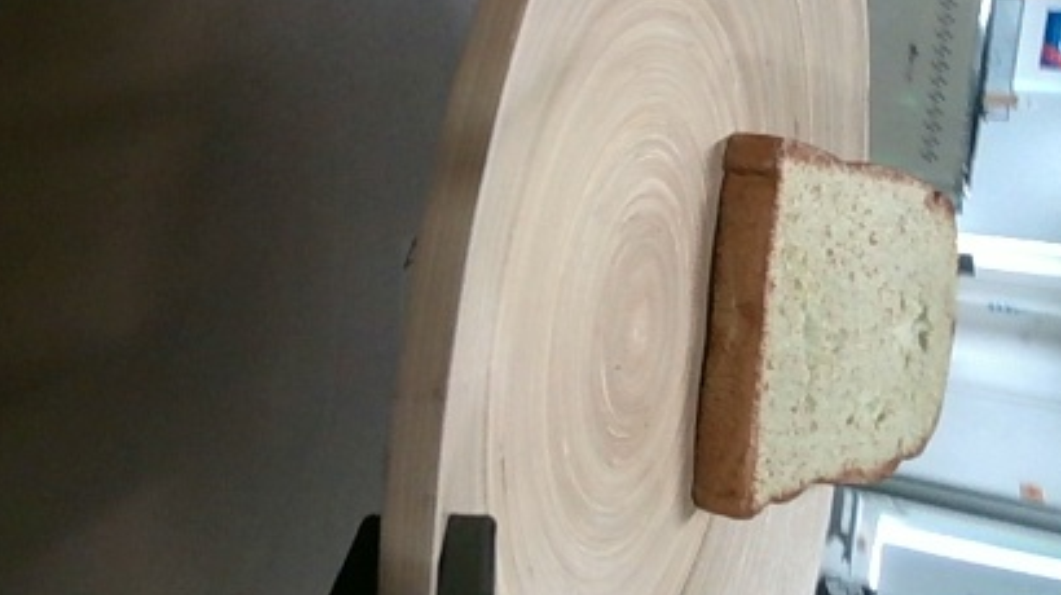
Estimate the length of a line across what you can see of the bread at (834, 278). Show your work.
Actual size ≈ 10.1 cm
Edges: (814, 484), (846, 160)
Size in pixels = sqrt((846 - 814)^2 + (484 - 160)^2) = 326 px
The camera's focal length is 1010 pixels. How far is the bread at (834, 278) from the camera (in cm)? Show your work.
Depth = focal length * actual size / size in pixels = 1010 * 10.1 / 326 = 31.3 cm
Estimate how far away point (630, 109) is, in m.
0.234
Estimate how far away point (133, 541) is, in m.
0.219
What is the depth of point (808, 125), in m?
0.325
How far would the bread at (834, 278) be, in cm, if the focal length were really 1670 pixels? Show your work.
Depth = focal length * actual size / size in pixels = 1670 * 10.1 / 326 = 51.7 cm
